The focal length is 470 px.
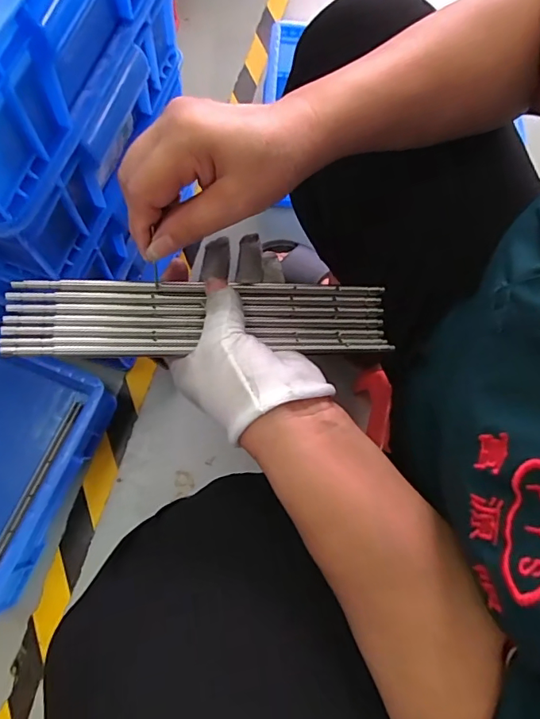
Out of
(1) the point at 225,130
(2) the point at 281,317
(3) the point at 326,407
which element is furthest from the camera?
(2) the point at 281,317

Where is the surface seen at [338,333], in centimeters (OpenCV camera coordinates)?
(4.7, -2.1, 34.0)

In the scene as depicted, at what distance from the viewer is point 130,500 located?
0.65 meters

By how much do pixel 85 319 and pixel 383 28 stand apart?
0.35 m

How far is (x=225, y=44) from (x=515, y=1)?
2.542 ft

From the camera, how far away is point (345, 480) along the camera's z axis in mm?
266

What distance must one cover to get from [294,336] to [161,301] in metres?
0.09

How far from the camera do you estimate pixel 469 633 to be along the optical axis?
247 millimetres

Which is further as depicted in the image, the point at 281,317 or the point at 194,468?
the point at 194,468

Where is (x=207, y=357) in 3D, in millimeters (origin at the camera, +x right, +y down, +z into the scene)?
(-37, -3, 271)

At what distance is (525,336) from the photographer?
21.2cm

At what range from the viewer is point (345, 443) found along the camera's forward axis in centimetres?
27.3

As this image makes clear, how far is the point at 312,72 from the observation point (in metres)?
0.41

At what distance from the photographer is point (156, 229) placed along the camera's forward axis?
27.0 cm

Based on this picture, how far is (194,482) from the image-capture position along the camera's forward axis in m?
0.67

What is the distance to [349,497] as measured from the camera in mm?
265

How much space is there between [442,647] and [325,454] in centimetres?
10.3

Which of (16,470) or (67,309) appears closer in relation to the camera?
(67,309)

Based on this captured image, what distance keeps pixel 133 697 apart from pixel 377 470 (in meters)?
0.17

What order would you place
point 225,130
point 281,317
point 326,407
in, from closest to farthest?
1. point 225,130
2. point 326,407
3. point 281,317

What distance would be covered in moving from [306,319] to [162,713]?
0.24m

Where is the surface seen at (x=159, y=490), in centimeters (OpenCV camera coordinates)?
(-15.6, 17.5, 66.1)

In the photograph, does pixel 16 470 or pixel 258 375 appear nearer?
pixel 258 375
